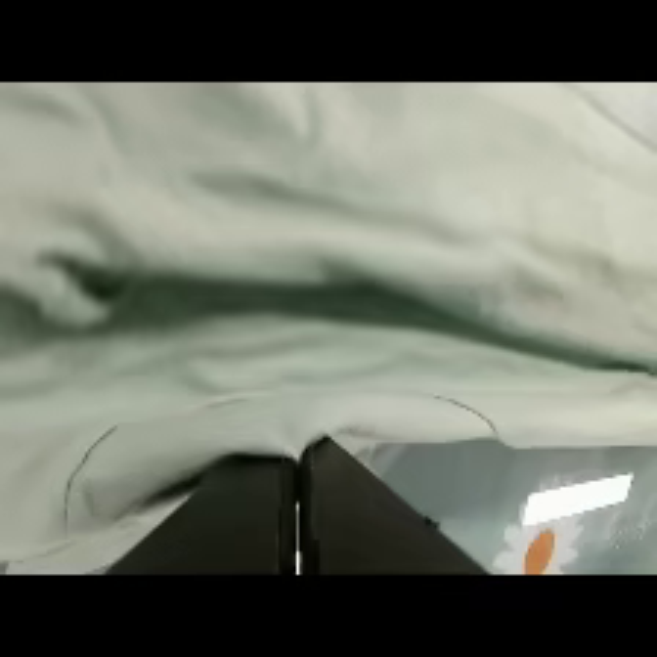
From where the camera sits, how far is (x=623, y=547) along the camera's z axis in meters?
0.592

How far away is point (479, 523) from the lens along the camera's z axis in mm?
456
